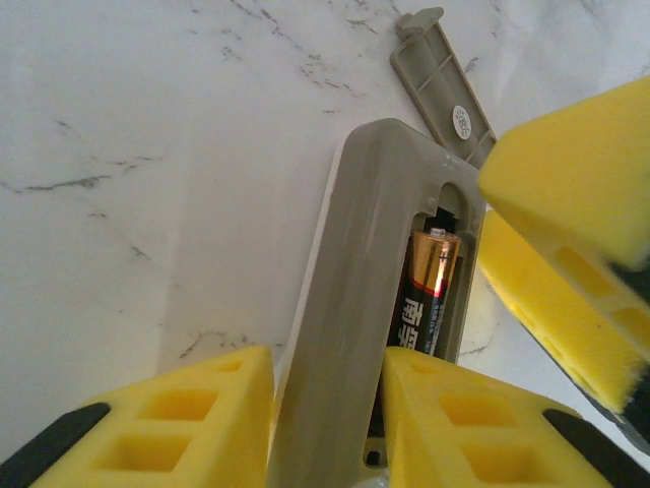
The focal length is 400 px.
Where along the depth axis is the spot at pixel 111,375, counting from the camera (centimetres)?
7.6 centimetres.
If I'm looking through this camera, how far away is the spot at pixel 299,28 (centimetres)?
9.8 centimetres.
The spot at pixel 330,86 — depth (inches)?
4.1 inches.
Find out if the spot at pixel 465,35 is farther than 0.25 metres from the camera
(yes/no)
No.
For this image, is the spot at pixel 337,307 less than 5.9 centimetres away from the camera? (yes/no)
No.
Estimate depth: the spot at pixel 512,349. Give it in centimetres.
15.2 centimetres.
